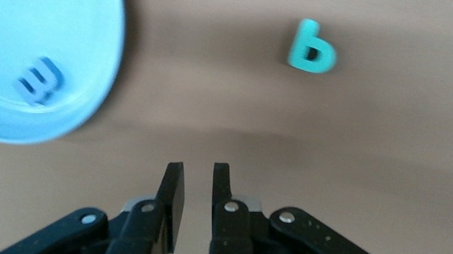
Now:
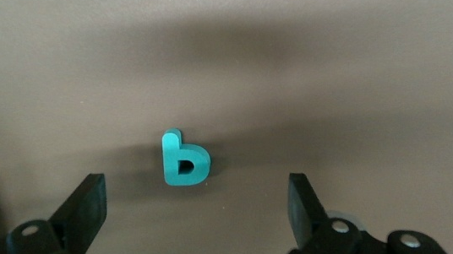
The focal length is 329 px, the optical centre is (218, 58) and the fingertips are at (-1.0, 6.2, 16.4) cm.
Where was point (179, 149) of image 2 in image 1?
[313, 37]
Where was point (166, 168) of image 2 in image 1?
[294, 49]
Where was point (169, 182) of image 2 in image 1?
[292, 63]
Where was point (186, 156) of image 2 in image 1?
[317, 45]
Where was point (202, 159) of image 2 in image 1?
[330, 53]
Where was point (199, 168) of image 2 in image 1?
[325, 60]
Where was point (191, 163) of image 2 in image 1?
[320, 53]
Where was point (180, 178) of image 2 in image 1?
[304, 63]
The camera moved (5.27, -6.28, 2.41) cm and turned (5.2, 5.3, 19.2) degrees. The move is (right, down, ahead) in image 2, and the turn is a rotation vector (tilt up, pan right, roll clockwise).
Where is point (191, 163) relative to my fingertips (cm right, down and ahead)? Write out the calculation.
Same point in image 1: (320, 53)
Lens distortion: small
With the camera's turn undone = (320, 53) rotated by (-5.2, -5.3, -19.2) degrees = (286, 55)
Shift in y = 55 − 163 = -108 px
Pixels from centre = 55 − 58 = -3 px
Depth = (focal length × move down − pixels from centre × move ahead) / shift = (329 × (-6.28) − (-3) × 2.41) / (-108) = (-2066.12 − (-7.23)) / (-108) = -2058.89 / (-108) = 19.1 cm
Right of the camera = (x − centre x) × depth / focal length = (191 − 218) × 19.1 / 329 = -1.6 cm
Down from the camera = (y − centre y) × depth / focal length = (163 − 58) × 19.1 / 329 = 6.1 cm
Offset = (right, down, depth) − fingertips = (-1.6, 6.1, 19.1) − (-1.0, 6.2, 16.4) = (-0.6, -0.1, 2.7) cm
Would closing now pinch that exact spot? no
